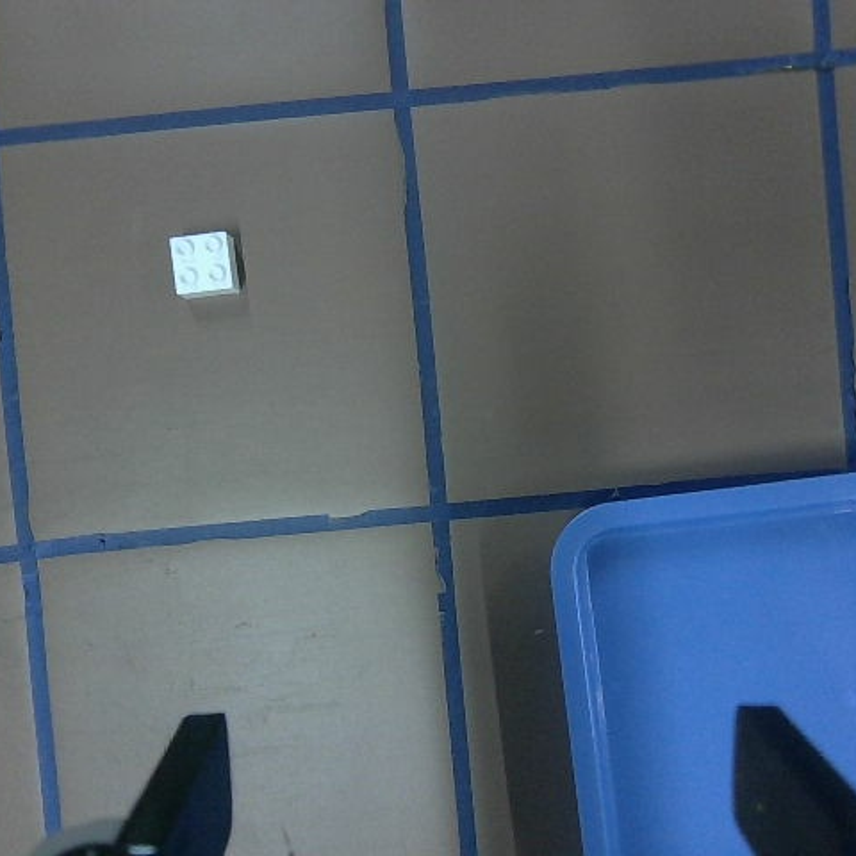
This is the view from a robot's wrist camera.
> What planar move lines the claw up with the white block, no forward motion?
Left by 13.1 centimetres / up by 11.9 centimetres.
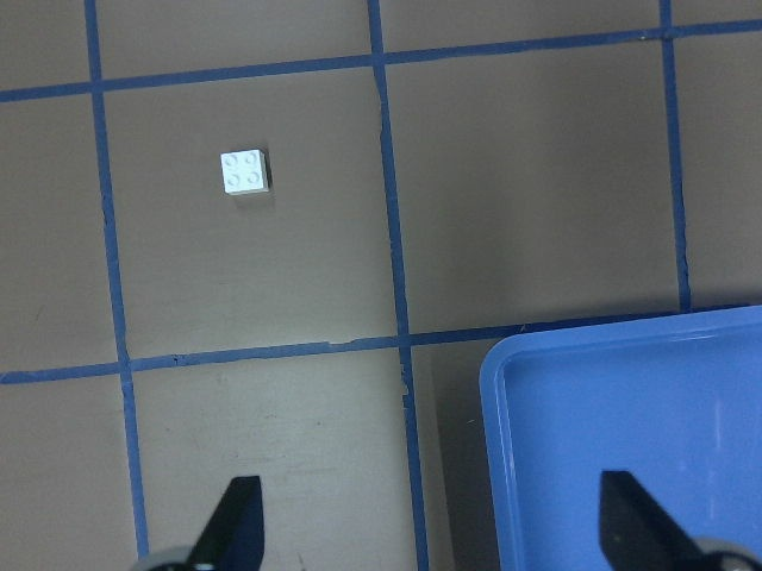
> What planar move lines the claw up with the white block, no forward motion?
Left by 12.8 centimetres / up by 11.8 centimetres.
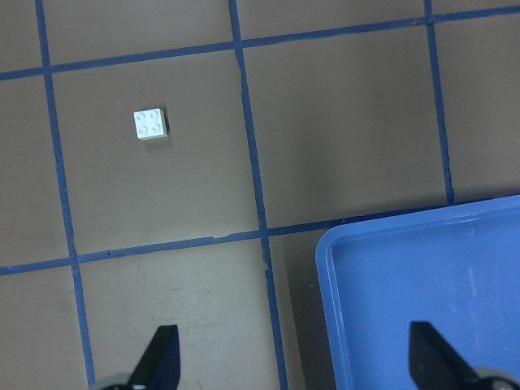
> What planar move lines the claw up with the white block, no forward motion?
Left by 14.9 centimetres / up by 10.9 centimetres.
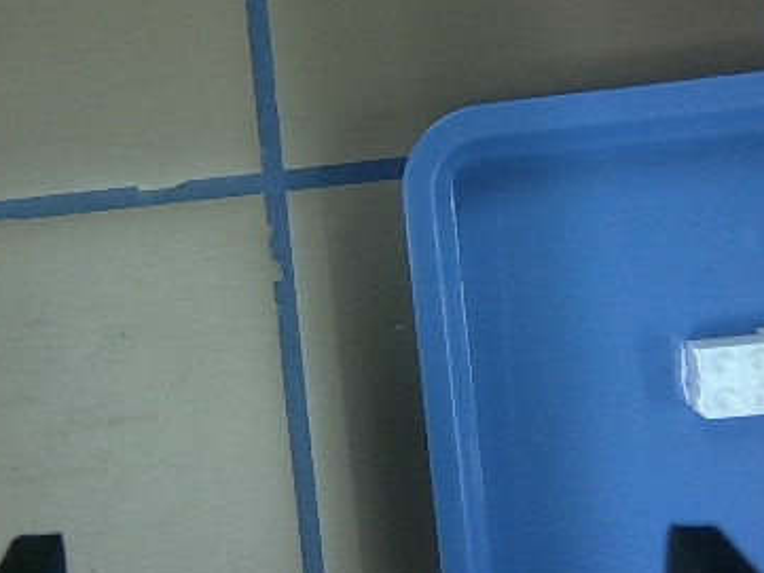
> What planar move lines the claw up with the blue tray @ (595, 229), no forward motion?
Right by 12.9 centimetres / up by 1.1 centimetres.
